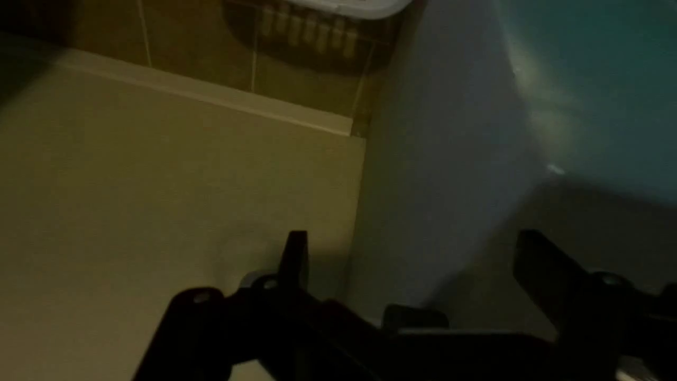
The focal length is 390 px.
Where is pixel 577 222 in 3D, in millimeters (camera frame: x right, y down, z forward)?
(140, 18, 230)

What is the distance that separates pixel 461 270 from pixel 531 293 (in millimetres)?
152

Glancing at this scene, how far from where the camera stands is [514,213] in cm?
23.5

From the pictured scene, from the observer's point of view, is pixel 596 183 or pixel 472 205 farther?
pixel 472 205

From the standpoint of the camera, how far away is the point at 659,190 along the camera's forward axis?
214 mm

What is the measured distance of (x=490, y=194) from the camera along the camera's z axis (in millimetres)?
272

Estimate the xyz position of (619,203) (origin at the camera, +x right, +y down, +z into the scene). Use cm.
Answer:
(15.4, 0.6, 21.5)

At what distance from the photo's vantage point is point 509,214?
23.9 centimetres

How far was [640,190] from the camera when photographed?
21.2 cm

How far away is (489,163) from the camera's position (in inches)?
11.12

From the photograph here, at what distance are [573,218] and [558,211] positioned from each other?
0.011 m

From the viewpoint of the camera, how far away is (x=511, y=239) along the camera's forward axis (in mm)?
249

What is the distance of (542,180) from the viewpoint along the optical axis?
0.708ft

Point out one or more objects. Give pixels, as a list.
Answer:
- remote (415,317)

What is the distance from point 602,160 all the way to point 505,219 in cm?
6.2

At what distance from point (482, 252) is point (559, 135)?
0.304 feet
